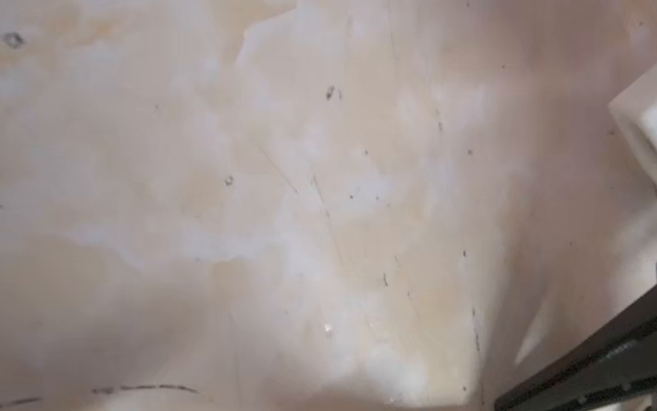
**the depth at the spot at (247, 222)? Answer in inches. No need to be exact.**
6 inches

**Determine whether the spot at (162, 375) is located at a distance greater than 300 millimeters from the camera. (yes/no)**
No

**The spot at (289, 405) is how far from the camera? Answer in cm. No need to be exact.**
15 centimeters

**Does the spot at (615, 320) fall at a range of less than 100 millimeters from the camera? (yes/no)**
No

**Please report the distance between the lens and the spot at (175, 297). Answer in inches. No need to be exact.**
6 inches

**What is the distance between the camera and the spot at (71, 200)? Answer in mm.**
133 millimeters

